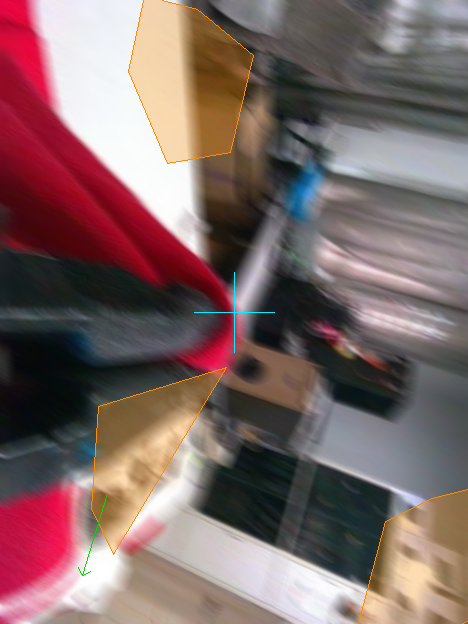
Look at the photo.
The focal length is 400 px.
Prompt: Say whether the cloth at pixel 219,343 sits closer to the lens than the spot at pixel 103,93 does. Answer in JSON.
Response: {"answer": true}

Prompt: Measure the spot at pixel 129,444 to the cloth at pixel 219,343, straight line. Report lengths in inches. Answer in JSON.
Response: {"answer_in": 1.2}

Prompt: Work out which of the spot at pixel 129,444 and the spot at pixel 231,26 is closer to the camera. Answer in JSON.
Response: {"answer": "spot at pixel 129,444"}

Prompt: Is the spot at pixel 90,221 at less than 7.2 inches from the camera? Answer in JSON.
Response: {"answer": true}

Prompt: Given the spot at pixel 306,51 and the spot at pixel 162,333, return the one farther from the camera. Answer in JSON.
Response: {"answer": "spot at pixel 306,51"}

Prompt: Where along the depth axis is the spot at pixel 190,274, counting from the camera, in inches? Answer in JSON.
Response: {"answer_in": 3.9}

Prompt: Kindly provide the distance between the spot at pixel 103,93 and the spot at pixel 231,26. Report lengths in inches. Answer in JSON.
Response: {"answer_in": 30.6}

